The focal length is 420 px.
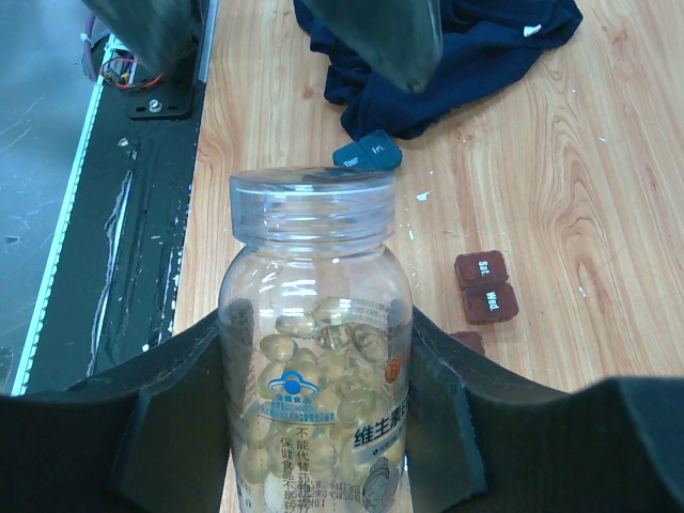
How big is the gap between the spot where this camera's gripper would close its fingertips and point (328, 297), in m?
0.07

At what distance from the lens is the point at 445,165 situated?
406mm

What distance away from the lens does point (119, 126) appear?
44.2 centimetres

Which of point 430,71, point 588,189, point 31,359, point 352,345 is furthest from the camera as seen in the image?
point 588,189

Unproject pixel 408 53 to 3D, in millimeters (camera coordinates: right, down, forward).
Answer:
(18, -53, 109)

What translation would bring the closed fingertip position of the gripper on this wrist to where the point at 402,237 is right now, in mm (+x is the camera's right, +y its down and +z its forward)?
(64, -34, 230)

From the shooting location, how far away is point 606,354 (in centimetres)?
33.1

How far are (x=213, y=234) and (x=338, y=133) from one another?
6.40 inches

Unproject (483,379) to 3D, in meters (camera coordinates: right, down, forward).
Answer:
(0.027, 0.023, 0.077)

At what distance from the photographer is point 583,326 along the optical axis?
1.116 feet

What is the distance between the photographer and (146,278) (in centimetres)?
37.6

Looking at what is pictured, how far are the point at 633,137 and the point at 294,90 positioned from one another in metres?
0.35

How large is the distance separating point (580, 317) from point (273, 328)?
33.7cm

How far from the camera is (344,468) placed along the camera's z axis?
0.313ft

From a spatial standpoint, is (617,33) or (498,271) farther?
(617,33)

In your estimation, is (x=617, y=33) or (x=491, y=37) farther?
(x=617, y=33)

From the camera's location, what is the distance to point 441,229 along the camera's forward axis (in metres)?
0.38

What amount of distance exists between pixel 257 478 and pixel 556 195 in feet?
1.25

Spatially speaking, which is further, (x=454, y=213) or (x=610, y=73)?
(x=610, y=73)

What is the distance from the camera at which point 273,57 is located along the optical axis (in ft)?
1.56

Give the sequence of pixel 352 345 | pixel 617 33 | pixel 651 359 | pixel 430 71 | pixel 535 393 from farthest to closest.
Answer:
pixel 617 33 > pixel 651 359 > pixel 430 71 > pixel 352 345 > pixel 535 393

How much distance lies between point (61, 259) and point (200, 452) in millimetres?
372

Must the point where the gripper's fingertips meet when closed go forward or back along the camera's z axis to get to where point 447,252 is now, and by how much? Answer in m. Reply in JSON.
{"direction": "forward", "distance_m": 0.223}

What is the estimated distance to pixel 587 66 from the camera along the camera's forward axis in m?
0.45

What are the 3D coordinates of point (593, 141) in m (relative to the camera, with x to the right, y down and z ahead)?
(0.252, -0.111, 0.408)

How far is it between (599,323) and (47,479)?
384 mm

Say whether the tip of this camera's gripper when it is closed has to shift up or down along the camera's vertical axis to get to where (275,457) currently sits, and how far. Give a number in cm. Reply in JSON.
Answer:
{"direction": "down", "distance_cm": 2.7}
